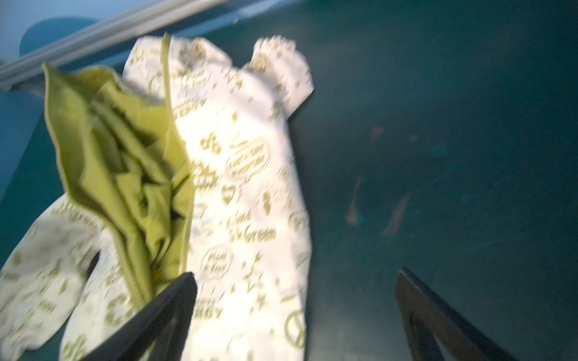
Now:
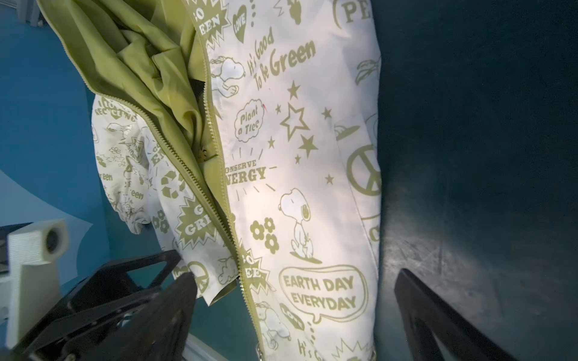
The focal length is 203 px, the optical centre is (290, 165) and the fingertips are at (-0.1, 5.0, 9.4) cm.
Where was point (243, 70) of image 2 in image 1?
[221, 223]
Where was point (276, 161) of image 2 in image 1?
[234, 306]
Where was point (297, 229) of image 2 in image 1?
out of view
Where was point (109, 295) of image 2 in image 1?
out of view
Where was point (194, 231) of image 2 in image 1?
out of view
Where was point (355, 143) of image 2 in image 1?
[292, 307]
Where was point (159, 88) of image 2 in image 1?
[142, 215]
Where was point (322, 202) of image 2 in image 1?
[264, 351]
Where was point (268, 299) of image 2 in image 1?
out of view
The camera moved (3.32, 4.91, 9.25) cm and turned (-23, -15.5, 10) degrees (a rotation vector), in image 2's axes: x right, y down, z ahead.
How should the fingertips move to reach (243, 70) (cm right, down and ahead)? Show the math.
Match in image 1: (221, 223)
Lens distortion: small, but non-square pixels can throw off triangulation
Estimated depth ≈ 17.9 cm
Right of the camera ≈ -4.2 cm
Down from the camera ≈ -7.9 cm
From the fingertips = (right, down, depth) - fingertips = (-4.2, -7.9, 17.9) - (-0.1, 5.0, 9.4) = (-4.1, -12.9, 8.5) cm
Would the fingertips close on that exact spot? no
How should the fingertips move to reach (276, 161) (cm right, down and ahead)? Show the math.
Match in image 1: (234, 306)
Lens distortion: small, but non-square pixels can throw off triangulation
Estimated depth ≈ 16.2 cm
Right of the camera = (x - centre x) · depth / focal length = (276 - 290) · 16.2 / 203 = -1.1 cm
Down from the camera = (y - centre y) · depth / focal length = (161 - 165) · 16.2 / 203 = -0.3 cm
From the fingertips = (right, down, depth) - fingertips = (-1.1, -0.3, 16.2) - (-0.1, 5.0, 9.4) = (-1.0, -5.3, 6.8) cm
Would the fingertips close on that exact spot? no
